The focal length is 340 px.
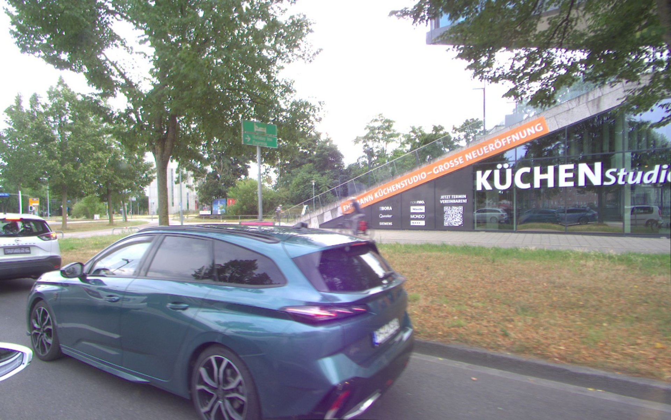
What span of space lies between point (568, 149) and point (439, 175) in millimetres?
12722

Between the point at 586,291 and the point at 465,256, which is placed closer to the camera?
the point at 586,291

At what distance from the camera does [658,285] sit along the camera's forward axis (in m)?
6.21

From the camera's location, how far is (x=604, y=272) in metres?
7.34

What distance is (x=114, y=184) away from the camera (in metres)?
35.4

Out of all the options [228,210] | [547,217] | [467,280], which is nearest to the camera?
[467,280]

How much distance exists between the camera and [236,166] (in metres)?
61.3

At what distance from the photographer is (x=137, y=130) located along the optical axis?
8852mm

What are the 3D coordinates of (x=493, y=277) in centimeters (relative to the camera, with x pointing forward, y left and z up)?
(695, -320, -119)

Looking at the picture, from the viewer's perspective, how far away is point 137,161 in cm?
3774

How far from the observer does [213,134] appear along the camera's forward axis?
7.70m

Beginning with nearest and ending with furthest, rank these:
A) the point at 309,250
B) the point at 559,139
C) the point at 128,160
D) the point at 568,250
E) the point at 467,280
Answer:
the point at 309,250 → the point at 467,280 → the point at 568,250 → the point at 559,139 → the point at 128,160

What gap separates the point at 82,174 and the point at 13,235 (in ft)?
79.4

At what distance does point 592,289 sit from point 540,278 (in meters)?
0.98

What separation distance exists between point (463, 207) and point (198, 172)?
5255 centimetres

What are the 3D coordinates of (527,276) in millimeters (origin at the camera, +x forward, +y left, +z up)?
(7028, -3915, -1184)

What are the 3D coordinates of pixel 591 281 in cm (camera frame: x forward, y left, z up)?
(656, -489, -119)

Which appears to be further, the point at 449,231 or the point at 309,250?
the point at 449,231

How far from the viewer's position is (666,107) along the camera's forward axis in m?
6.19

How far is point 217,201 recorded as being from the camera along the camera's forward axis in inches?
2417

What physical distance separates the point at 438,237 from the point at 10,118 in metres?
18.8

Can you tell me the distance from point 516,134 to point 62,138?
33239 mm

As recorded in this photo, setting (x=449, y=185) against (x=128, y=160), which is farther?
(x=128, y=160)
